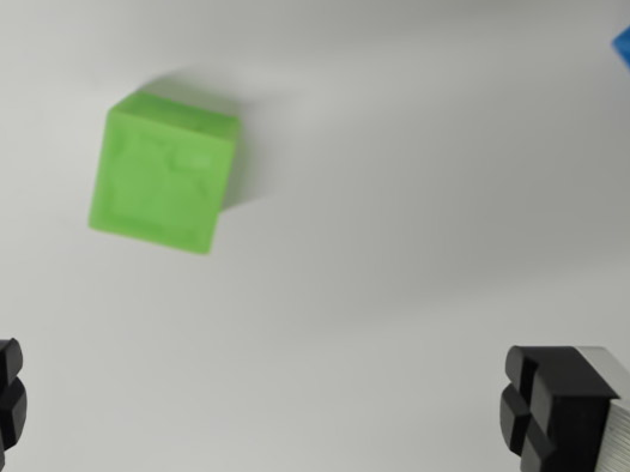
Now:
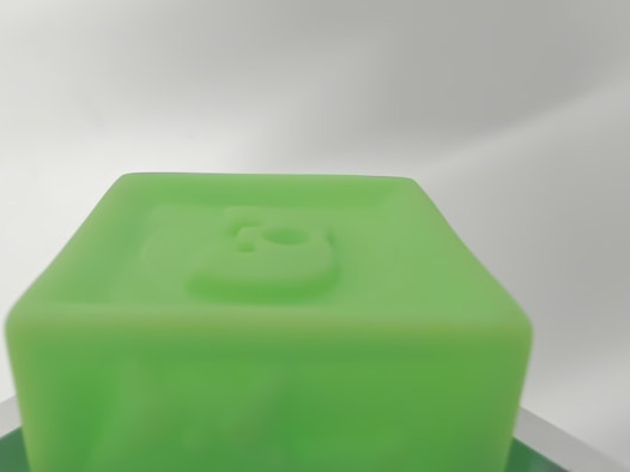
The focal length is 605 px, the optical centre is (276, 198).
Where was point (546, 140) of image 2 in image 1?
[422, 150]
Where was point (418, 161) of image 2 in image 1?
[330, 152]
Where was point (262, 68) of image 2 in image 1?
[225, 68]
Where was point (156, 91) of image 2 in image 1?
[144, 72]
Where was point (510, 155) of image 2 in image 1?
[396, 157]
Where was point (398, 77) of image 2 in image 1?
[322, 89]
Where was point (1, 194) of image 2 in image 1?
[15, 132]
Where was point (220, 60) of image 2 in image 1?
[195, 57]
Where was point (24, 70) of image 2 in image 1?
[47, 41]
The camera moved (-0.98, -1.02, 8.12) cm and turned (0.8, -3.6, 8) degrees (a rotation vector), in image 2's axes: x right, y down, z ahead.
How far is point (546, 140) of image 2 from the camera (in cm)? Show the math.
In image 1: (422, 150)
Lens distortion: small
Corrected for the turn = (422, 150) rotated by (-0.8, 3.6, -8) degrees = (455, 135)
Disparity in x = 455 - 546 = -91 px
Pixels from centre = 455 - 276 = 179 px
Depth = (focal length × move right - pixels from centre × move ahead) / disparity = (605 × (-0.98) - 179 × 8.12) / (-91) = (-592.9 - 1453.48) / (-91) = -2046.38 / (-91) = 22.5 cm
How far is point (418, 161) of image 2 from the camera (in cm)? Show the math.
In image 1: (330, 152)
Lens distortion: small
Corrected for the turn = (330, 152) rotated by (-0.8, 3.6, -8) degrees = (362, 150)
Disparity in x = 362 - 418 = -56 px
Pixels from centre = 362 - 276 = 86 px
Depth = (focal length × move right - pixels from centre × move ahead) / disparity = (605 × (-0.98) - 86 × 8.12) / (-56) = (-592.9 - 698.32) / (-56) = -1291.22 / (-56) = 23.1 cm
